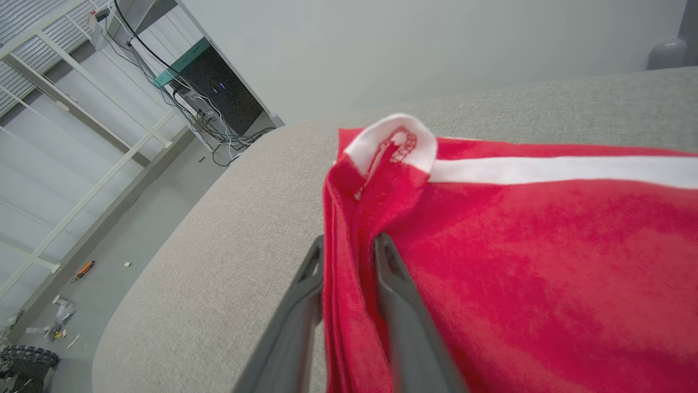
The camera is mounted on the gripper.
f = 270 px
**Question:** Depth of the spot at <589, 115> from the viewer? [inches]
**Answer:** 6.7

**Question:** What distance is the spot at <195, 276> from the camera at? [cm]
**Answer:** 31.6

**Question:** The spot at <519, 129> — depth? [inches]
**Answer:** 7.7

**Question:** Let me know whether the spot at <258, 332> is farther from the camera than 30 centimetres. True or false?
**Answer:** false

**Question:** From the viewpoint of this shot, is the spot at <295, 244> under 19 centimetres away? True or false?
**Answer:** false

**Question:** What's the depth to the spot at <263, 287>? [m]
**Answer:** 0.236

